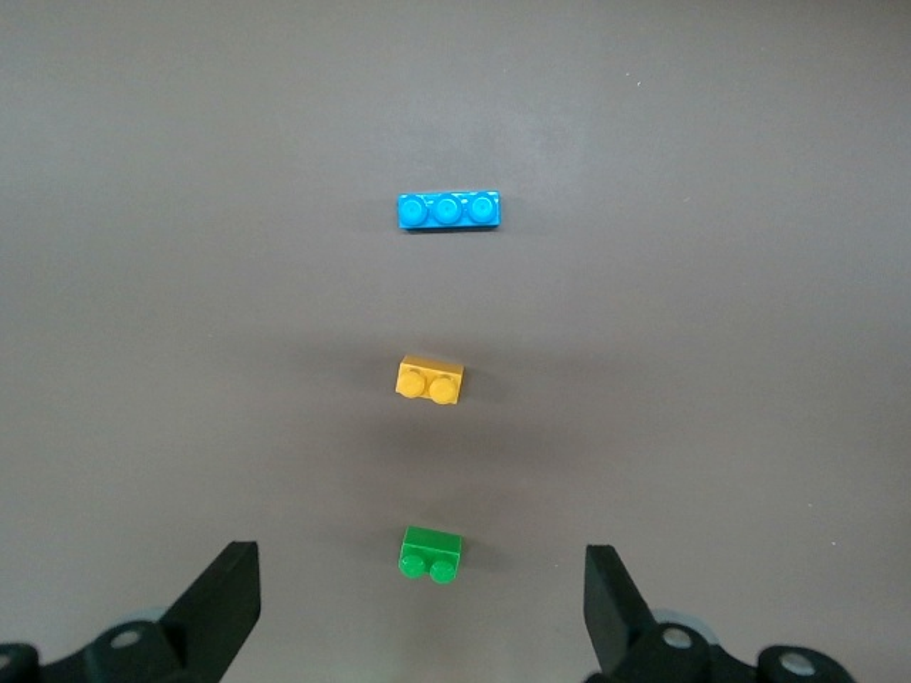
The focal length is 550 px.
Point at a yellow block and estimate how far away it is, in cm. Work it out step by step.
Position in the image: (424, 377)
Edge pixels: (399, 374), (461, 386)
Size in the image = √((461 − 399)² + (386 − 374)²) = 63 px
Real size ≈ 6.1 cm
Depth = focal length × real size / size in the image = 550 × 6.1 / 63 = 53.3 cm
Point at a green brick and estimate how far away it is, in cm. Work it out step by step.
Position in the image: (432, 551)
Edge pixels: (402, 550), (458, 560)
Size in the image = √((458 − 402)² + (560 − 550)²) = 57 px
Real size ≈ 6.0 cm
Depth = focal length × real size / size in the image = 550 × 6.0 / 57 = 57.9 cm
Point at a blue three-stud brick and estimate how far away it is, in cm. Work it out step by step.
Position in the image: (441, 209)
Edge pixels: (398, 212), (498, 209)
Size in the image = √((498 − 398)² + (212 − 209)²) = 100 px
Real size ≈ 9.0 cm
Depth = focal length × real size / size in the image = 550 × 9.0 / 100 = 49.5 cm
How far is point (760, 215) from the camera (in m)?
0.539
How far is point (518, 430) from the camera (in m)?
0.592
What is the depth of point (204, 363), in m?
0.586
